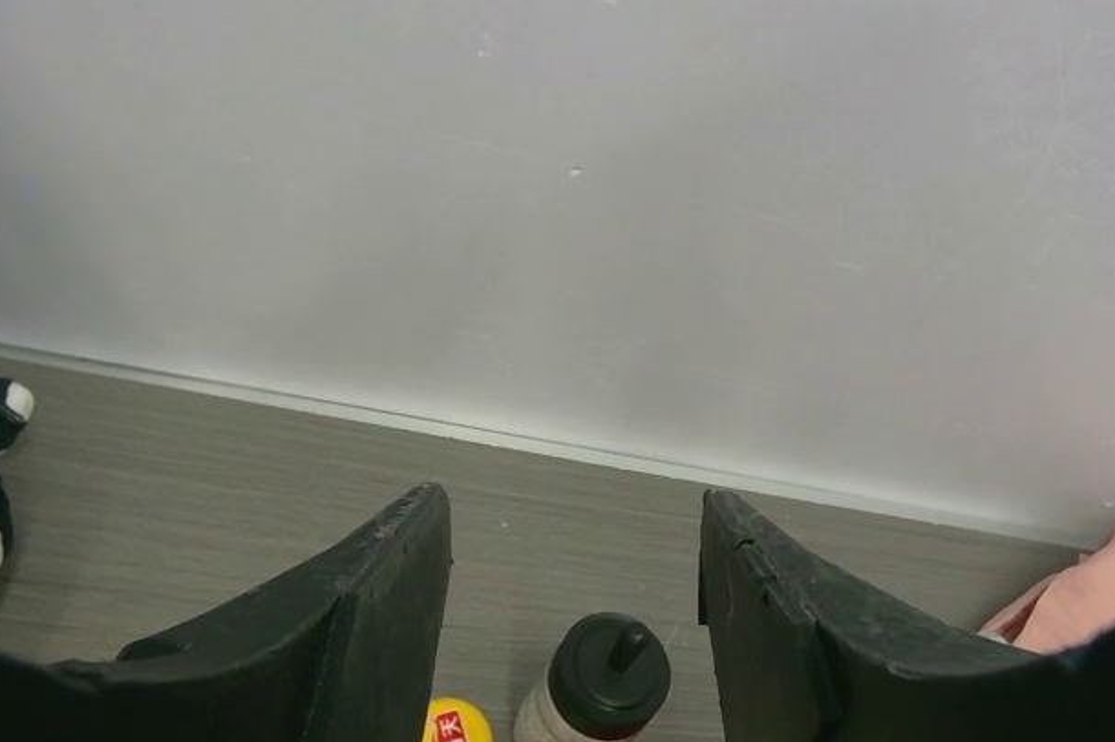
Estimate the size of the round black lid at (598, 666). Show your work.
Real span ≈ 6.0 cm
Edge pixels: (566, 634), (650, 718)
Span in the image = √((650 - 566)² + (718 - 634)²) = 119 px
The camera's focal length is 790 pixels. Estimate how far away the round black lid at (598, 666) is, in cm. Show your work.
Depth = focal length × real span / span in the image = 790 × 6.0 / 119 = 39.8 cm
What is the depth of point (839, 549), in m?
0.66
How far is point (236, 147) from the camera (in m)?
0.46
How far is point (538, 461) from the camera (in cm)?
62.5
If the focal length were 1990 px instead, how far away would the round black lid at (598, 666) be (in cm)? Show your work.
Depth = focal length × real span / span in the image = 1990 × 6.0 / 119 = 100.3 cm
